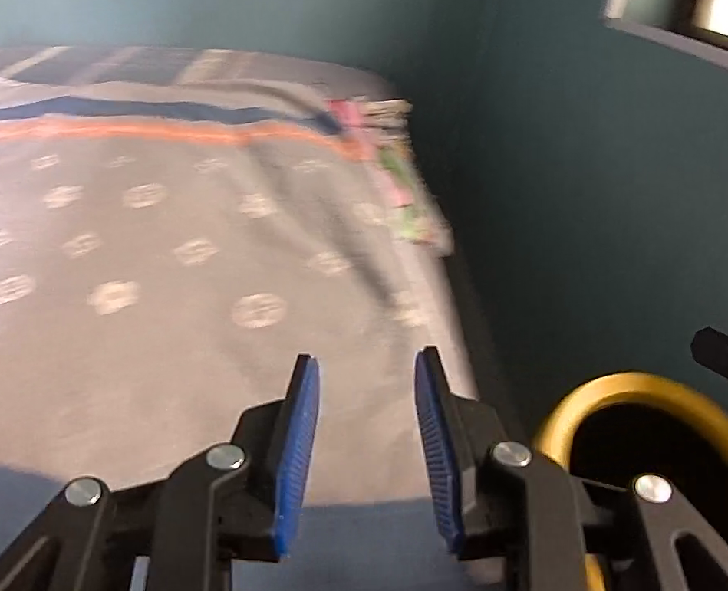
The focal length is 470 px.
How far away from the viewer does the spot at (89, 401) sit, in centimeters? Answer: Roughly 34.6 centimeters from the viewpoint.
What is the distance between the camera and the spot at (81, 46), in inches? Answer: Somewhere near 53.6 inches.
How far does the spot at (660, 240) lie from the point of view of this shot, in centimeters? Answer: Looks like 61.8 centimeters.
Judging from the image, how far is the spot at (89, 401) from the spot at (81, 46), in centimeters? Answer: I get 165.9 centimeters.
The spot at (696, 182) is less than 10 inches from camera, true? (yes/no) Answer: No.
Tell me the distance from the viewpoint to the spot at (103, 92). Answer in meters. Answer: Estimated at 0.780 meters.
